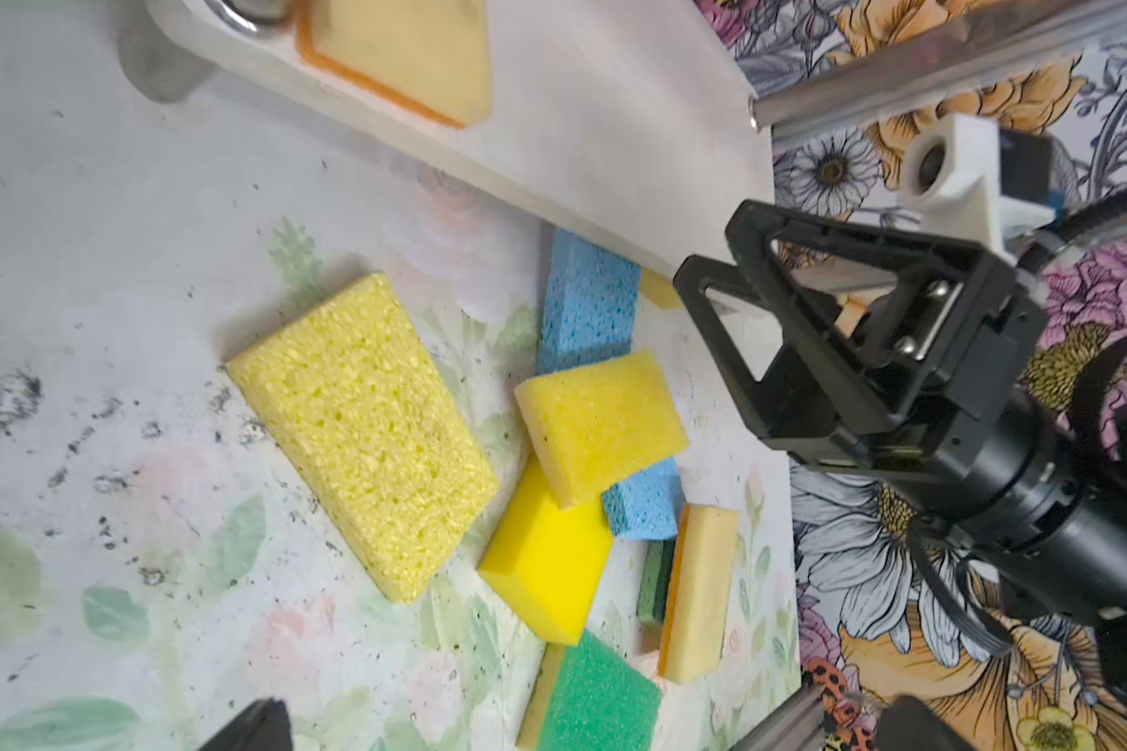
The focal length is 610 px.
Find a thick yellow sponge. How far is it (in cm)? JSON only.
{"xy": [341, 385], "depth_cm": 25.1}
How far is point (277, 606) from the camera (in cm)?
23.8
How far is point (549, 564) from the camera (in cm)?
33.0
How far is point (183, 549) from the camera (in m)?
0.213
